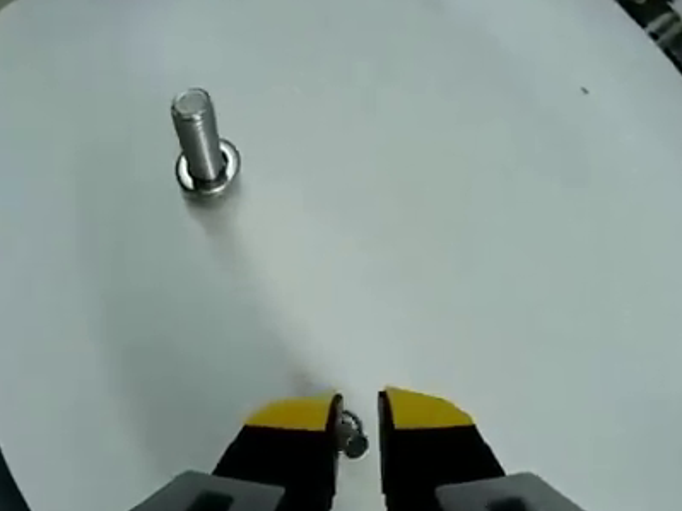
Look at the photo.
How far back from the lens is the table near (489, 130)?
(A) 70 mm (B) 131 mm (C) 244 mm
C
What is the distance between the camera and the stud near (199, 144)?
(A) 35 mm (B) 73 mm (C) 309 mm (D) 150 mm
D
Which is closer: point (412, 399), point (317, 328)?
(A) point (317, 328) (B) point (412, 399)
B
